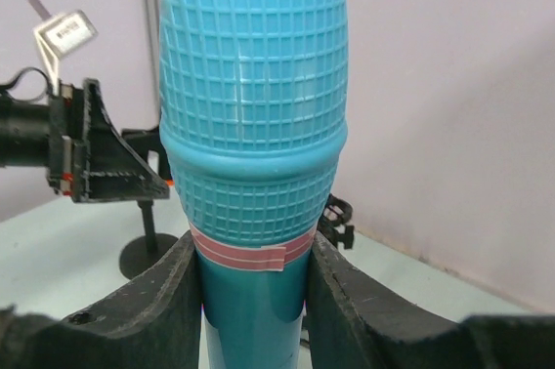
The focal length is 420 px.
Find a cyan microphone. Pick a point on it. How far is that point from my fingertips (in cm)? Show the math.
Where the fingertips would meet: at (254, 239), depth ≈ 14.9 cm
Cyan microphone: at (254, 19), depth ≈ 7.4 cm
Ahead = object depth - fingertip depth = 7.4 - 14.9 = -7.5 cm
Right of the fingertips ≈ 0.0 cm
Down from the fingertips ≈ -4.8 cm
Distance = √(ahead² + right² + down²) = √((-7.5)² + 0.0² + (-4.8)²) = 8.9 cm
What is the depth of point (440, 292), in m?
0.639
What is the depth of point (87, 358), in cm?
4.6
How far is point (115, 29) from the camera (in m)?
0.877
